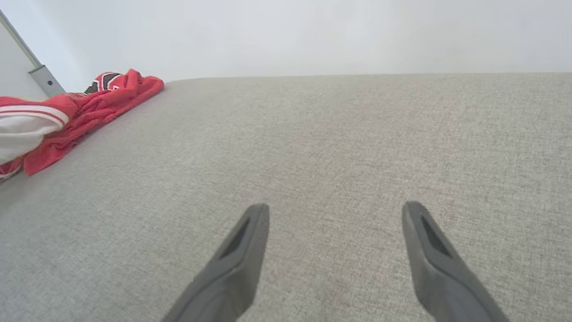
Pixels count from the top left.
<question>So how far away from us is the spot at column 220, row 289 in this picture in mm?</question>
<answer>~77 mm</answer>
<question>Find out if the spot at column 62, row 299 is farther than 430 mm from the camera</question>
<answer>no</answer>
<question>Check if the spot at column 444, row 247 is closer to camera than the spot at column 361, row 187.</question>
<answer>yes</answer>
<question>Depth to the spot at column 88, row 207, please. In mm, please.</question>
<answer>~297 mm</answer>
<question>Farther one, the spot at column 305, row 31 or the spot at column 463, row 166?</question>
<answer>the spot at column 305, row 31</answer>
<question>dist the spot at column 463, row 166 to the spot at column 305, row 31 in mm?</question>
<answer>~447 mm</answer>
